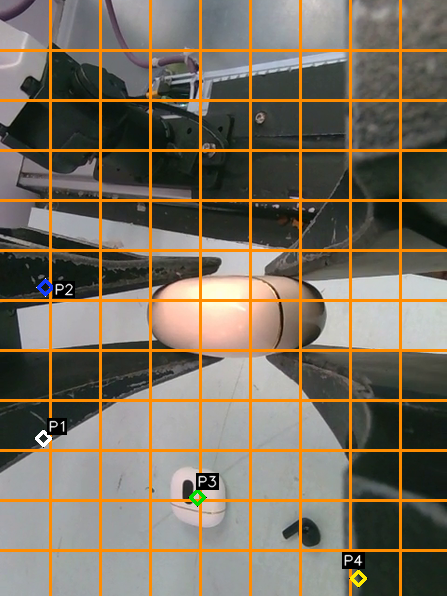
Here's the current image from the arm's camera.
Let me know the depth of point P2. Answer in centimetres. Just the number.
10.2
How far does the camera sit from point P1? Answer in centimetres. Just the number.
10.3
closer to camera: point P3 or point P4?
point P4
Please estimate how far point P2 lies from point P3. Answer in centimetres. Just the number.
27.7
